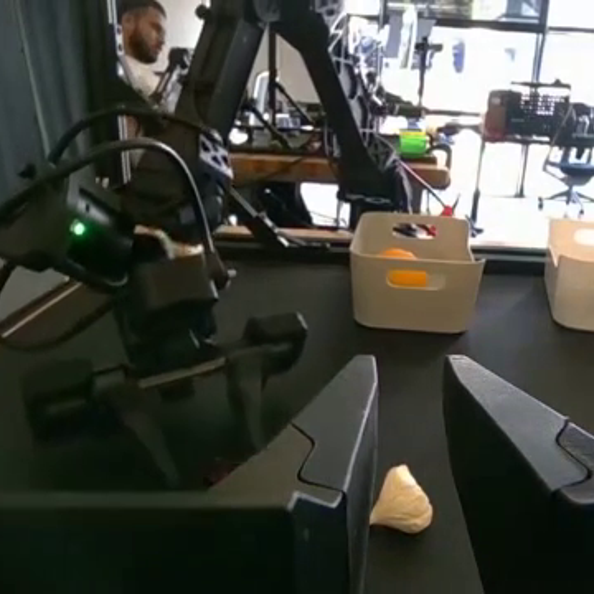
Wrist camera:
vertical aim offset for the garlic bulb, gripper frame	0.158m down.
gripper advance to level with the garlic bulb	0.144m.
